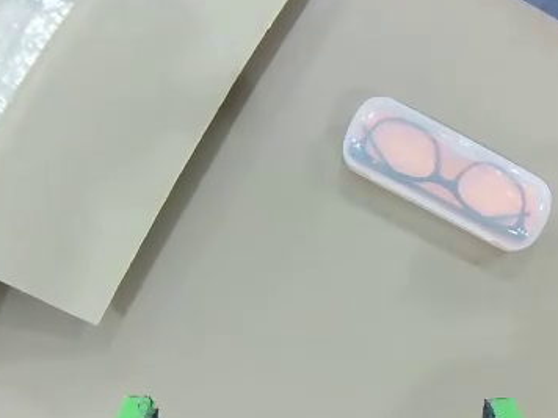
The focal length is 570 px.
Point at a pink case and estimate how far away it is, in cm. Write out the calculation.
Pixel: (449, 172)
Opposite edges: (349, 123), (542, 224)
Span in pixels = √((542 - 349)² + (224 - 123)²) = 218 px
True span ≈ 16.7 cm
Distance from the camera = focal length · true span / span in pixels = 570 · 16.7 / 218 = 43.7 cm
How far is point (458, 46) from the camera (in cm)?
43.8
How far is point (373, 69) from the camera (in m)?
0.432
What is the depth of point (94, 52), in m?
0.335
